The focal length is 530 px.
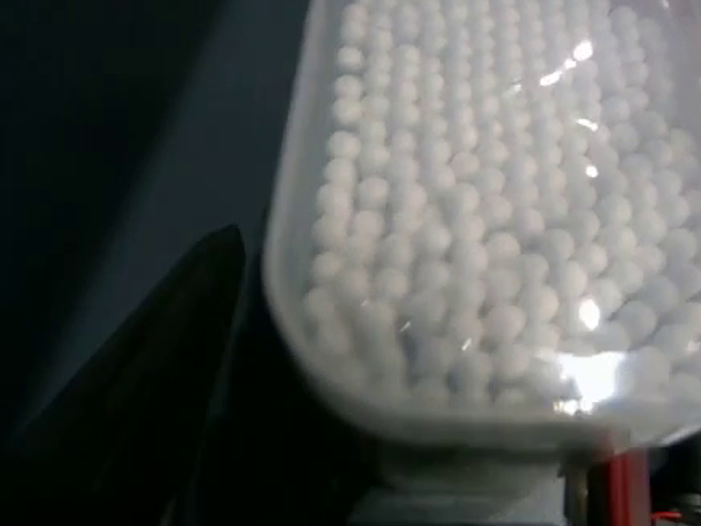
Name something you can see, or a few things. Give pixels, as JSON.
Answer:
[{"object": "tub", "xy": [532, 197]}]

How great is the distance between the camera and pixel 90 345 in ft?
0.491

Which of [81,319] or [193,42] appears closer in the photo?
[81,319]

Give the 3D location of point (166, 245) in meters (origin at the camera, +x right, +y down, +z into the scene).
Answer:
(-0.054, -0.005, 0.165)

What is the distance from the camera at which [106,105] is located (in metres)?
0.187

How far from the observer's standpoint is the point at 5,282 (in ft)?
0.521

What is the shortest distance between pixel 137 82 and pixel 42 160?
0.040m

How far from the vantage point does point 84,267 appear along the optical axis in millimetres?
161

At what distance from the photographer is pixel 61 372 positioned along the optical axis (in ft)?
0.484

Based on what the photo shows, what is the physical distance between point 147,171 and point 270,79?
5.4 cm

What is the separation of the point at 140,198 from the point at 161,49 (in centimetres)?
6.4

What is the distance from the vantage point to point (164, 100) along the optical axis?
0.616 ft

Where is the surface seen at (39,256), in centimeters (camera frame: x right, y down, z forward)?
(-8.7, -0.2, 16.2)

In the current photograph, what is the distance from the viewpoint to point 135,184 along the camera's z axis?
173mm

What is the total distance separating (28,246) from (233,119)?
72 millimetres

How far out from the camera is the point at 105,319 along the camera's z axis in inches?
6.04
